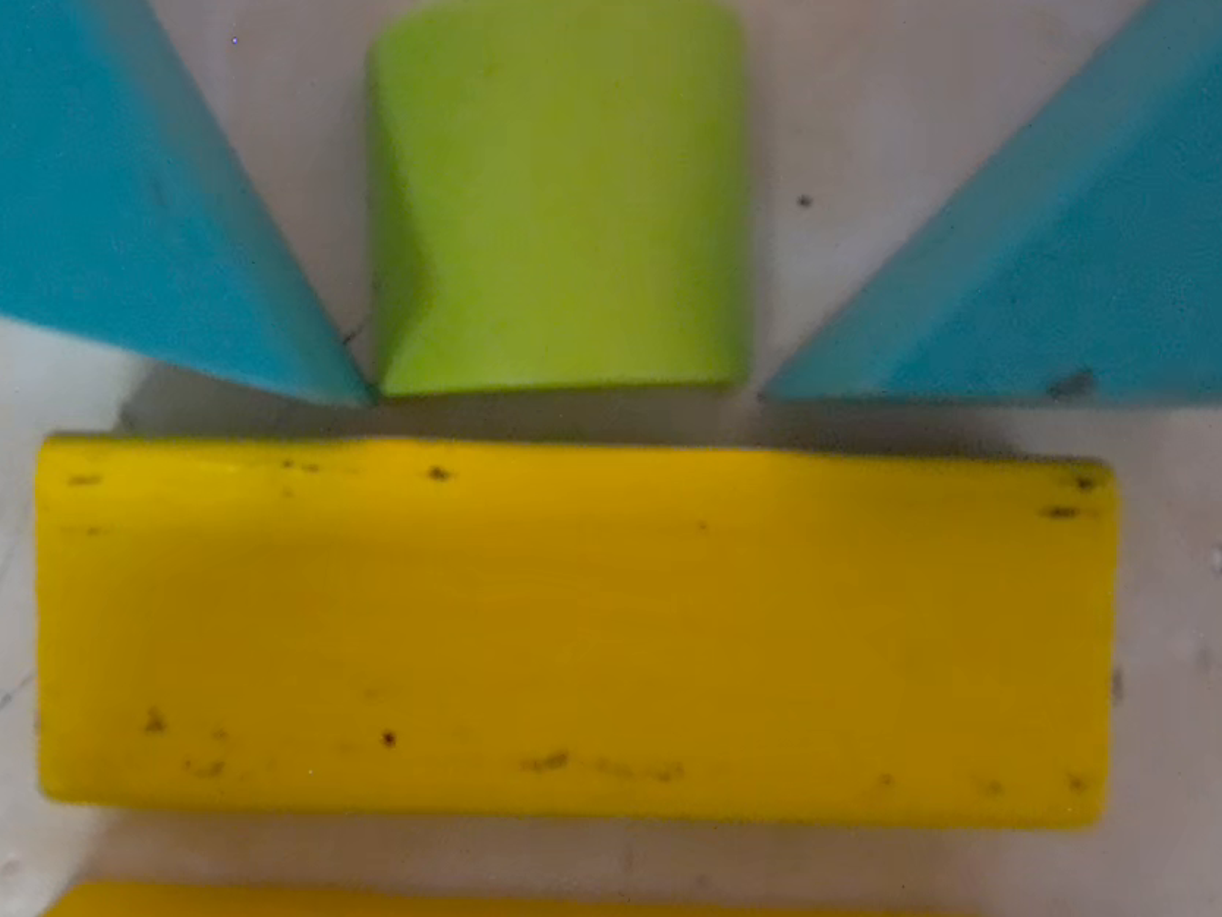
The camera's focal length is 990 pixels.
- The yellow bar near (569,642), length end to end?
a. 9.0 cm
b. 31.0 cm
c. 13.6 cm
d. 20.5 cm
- a. 9.0 cm
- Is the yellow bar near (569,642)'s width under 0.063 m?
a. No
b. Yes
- b. Yes
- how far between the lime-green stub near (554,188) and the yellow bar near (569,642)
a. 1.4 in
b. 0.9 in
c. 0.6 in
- a. 1.4 in
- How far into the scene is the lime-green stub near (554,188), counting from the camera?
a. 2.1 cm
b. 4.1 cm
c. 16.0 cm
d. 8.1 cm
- d. 8.1 cm
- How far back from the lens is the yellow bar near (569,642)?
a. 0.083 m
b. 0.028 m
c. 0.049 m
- a. 0.083 m
